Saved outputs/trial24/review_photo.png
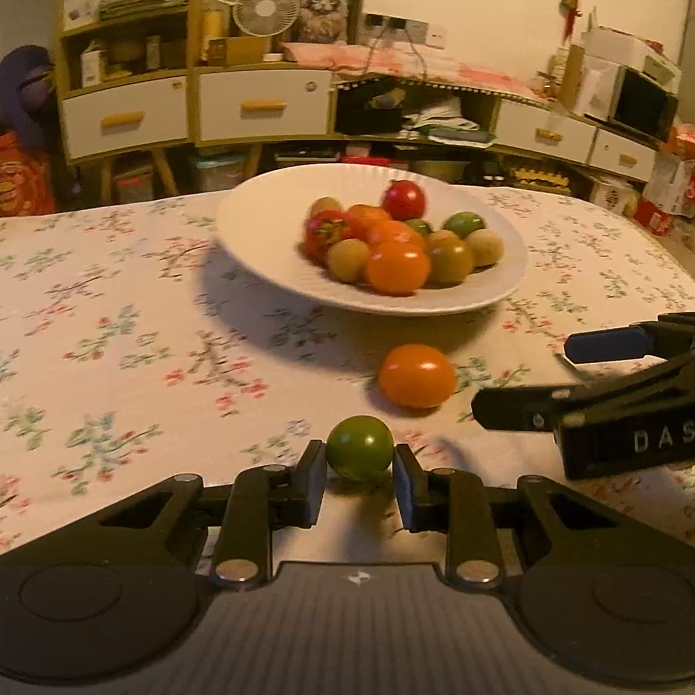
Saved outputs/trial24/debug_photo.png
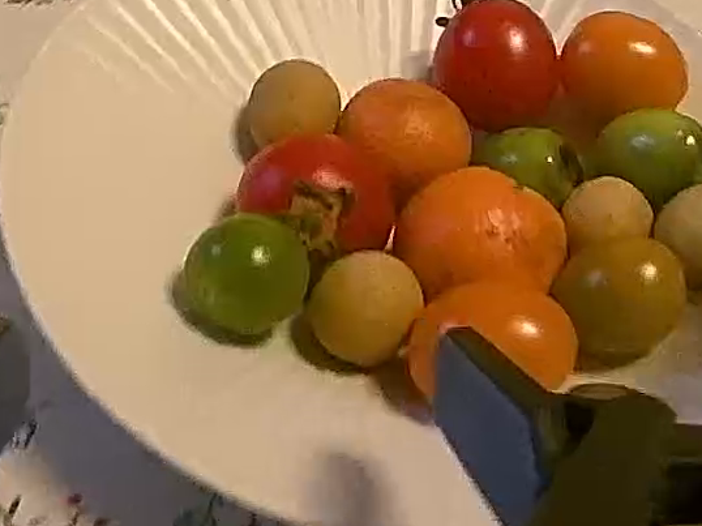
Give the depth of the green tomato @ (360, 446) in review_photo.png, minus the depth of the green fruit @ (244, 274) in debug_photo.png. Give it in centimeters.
-6.4
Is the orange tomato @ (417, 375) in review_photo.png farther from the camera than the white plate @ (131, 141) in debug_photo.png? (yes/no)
no
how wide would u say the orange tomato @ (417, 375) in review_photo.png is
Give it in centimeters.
3.8
